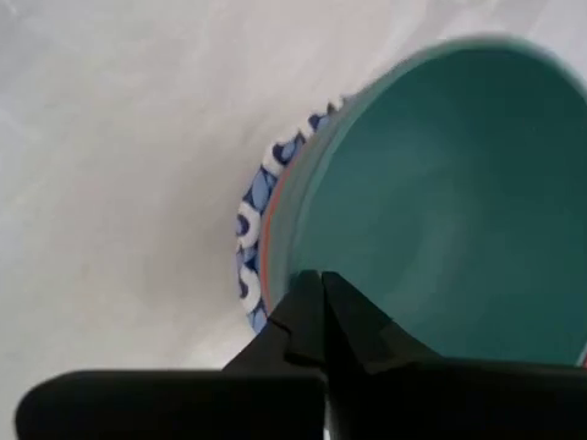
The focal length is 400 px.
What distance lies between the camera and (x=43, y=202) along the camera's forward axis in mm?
225

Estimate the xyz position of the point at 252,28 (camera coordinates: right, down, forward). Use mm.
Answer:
(-28, -131, 269)

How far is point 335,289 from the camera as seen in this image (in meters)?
0.091

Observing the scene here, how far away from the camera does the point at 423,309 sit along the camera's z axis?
17.7cm

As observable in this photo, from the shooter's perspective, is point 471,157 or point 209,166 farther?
point 209,166

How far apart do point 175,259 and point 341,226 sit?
0.122 meters

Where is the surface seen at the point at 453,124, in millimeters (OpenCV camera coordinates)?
(66, -40, 166)

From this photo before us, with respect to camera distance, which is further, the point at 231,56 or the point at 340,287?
the point at 231,56

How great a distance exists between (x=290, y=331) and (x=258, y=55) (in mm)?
240

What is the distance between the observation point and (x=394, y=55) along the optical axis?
0.962 feet

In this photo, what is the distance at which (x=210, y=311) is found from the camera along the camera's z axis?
0.243 metres

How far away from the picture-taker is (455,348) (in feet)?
0.567

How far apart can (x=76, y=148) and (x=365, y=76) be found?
0.656 ft

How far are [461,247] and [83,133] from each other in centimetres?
22.1

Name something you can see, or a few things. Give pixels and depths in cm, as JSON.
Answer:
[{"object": "dark green bowl", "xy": [454, 209], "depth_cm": 17.9}]

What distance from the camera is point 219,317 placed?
0.244 m

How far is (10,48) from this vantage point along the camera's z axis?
230 millimetres

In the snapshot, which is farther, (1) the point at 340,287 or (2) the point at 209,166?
(2) the point at 209,166
